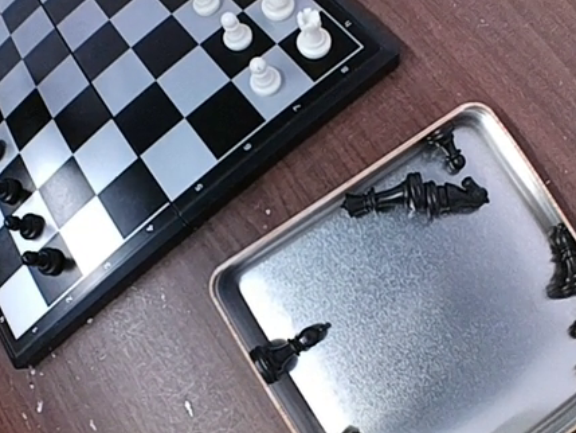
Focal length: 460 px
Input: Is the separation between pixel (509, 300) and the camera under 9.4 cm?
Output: nope
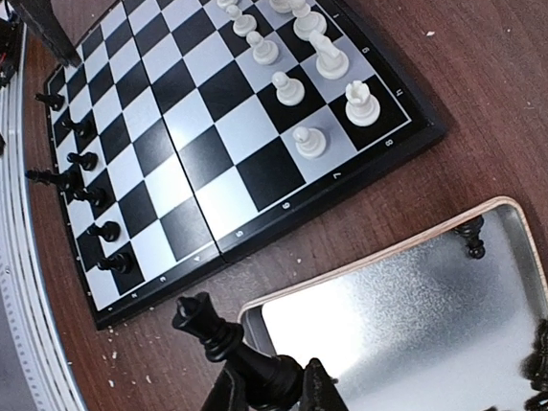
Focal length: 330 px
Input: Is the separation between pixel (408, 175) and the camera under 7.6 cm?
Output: nope
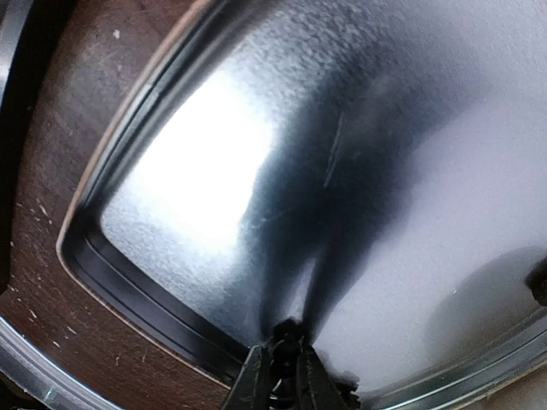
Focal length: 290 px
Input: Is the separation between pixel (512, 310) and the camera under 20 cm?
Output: yep
